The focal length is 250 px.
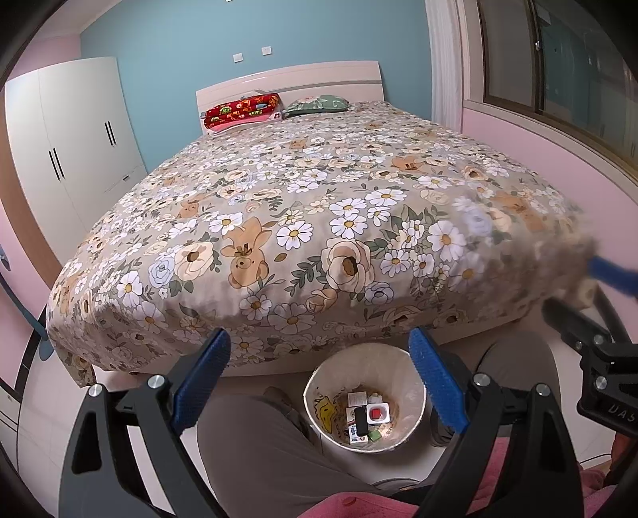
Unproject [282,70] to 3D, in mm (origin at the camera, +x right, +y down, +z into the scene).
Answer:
(-365, -1787, 1697)

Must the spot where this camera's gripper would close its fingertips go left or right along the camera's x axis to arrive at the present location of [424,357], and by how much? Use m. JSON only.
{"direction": "right", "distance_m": 0.046}

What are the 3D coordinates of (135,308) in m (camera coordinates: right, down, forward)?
(-0.356, 0.082, 0.362)

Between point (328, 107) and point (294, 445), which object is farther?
point (328, 107)

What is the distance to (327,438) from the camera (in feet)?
1.21

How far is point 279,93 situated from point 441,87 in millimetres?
1500

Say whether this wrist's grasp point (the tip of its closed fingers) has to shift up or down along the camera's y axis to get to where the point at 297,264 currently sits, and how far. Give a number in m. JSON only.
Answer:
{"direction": "up", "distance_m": 0.036}

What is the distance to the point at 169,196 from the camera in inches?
28.50

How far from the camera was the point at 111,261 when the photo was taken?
439 millimetres

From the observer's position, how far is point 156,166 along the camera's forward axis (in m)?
2.14

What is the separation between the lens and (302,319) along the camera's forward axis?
1.345 feet

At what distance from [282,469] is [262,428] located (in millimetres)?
71

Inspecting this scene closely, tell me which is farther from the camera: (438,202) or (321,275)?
(438,202)

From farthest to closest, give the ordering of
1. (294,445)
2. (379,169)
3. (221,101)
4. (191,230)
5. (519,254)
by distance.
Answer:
(221,101) > (379,169) > (191,230) > (519,254) > (294,445)

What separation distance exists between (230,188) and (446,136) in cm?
93.8

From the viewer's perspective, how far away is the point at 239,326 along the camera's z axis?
0.40m

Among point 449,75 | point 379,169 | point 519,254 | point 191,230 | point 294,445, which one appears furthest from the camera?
point 449,75

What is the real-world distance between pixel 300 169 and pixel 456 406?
0.70 m

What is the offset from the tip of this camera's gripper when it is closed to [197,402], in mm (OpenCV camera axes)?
(-50, 20, -54)

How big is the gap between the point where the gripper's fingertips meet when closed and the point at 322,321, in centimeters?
29.6

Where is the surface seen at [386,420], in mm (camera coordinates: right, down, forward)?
(176, 425, 560)

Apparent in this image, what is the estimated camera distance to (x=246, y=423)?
10.59 inches

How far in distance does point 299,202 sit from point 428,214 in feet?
0.86

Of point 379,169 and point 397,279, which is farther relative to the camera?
point 379,169

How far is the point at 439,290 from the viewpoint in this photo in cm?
39.8

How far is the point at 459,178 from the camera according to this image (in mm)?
535

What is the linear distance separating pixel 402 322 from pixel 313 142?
81.1cm
